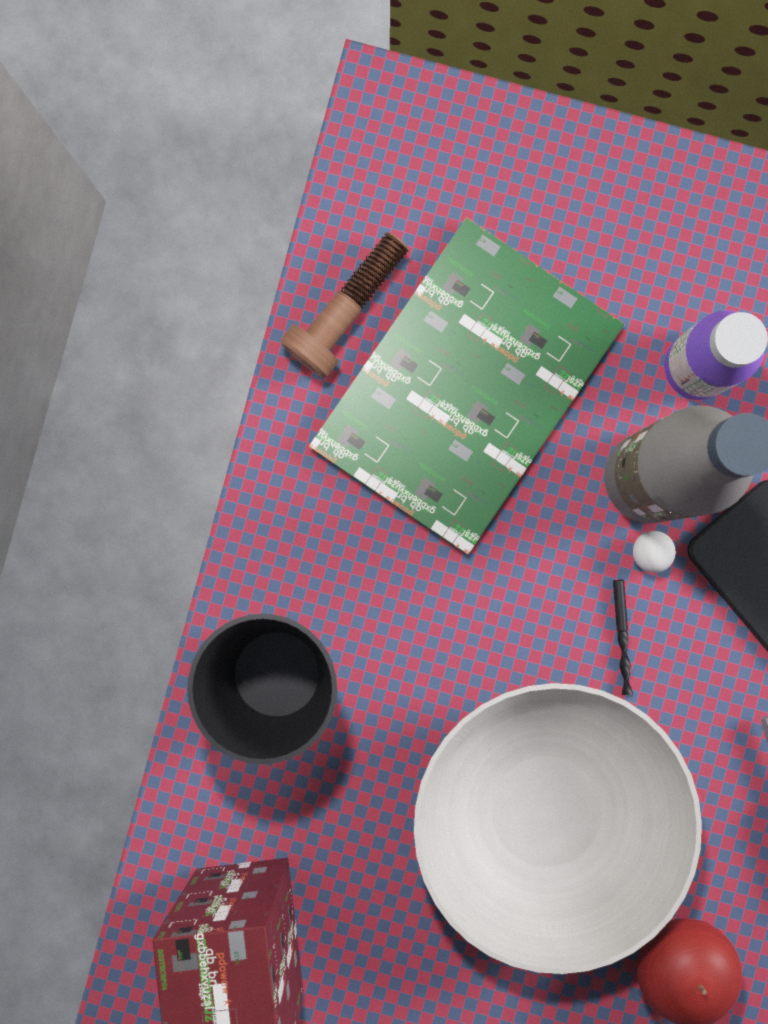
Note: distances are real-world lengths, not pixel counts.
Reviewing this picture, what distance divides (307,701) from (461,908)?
0.525 ft

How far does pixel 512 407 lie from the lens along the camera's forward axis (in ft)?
2.795

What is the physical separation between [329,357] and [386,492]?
94 mm

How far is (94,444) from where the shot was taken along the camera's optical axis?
5.231ft

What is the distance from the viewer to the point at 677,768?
80.2 cm

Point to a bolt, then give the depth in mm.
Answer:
(343, 308), 837 mm

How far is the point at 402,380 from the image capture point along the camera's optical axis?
2.798 feet

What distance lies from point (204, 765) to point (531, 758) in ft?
0.691

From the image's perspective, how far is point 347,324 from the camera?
0.843m

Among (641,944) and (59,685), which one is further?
(59,685)

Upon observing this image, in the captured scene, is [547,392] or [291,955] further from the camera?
[547,392]

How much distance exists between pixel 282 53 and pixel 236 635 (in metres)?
1.036

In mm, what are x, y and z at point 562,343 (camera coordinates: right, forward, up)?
(115, 854, 109)

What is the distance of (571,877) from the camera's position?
84.5cm

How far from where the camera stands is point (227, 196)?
5.272 feet

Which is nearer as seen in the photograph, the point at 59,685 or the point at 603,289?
the point at 603,289

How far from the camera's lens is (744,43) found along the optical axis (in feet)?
3.522

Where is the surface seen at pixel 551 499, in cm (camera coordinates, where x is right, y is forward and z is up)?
(10.9, 86.1, 0.8)
